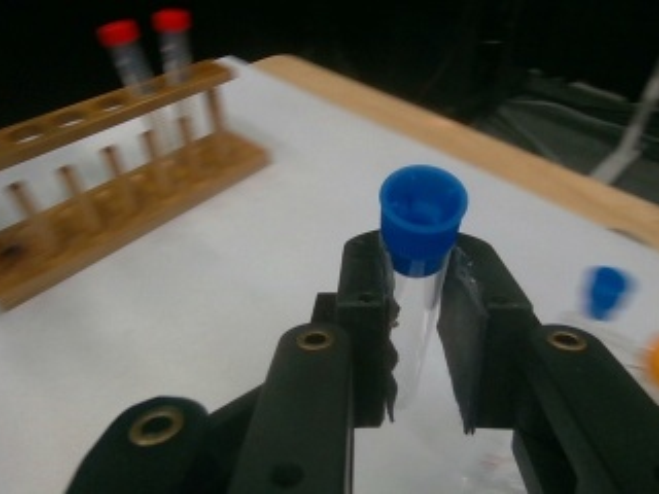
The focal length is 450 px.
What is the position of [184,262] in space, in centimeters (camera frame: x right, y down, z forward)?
(-10.8, 1.2, 34.8)

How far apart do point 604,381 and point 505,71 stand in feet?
5.720

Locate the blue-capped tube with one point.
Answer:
(423, 248)

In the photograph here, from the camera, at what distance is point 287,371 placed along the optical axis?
0.206 ft

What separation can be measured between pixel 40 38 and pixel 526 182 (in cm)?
112.5

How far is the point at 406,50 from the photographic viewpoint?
1.513 m

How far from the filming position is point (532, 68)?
196.6 cm

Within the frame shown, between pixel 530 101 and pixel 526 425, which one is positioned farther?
pixel 530 101

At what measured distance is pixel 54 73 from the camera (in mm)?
1117

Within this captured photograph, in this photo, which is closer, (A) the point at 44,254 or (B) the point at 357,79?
(A) the point at 44,254

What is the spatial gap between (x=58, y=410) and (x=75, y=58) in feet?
3.684

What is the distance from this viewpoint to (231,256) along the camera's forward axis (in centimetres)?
35.1

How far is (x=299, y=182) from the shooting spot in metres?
0.419

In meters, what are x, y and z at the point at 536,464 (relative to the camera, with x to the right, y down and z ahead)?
(0.032, 0.034, 0.066)

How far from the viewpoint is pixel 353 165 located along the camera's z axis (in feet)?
1.435

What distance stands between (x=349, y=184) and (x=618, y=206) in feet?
0.869

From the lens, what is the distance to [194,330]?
302 mm

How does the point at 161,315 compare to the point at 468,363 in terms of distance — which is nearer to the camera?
the point at 468,363
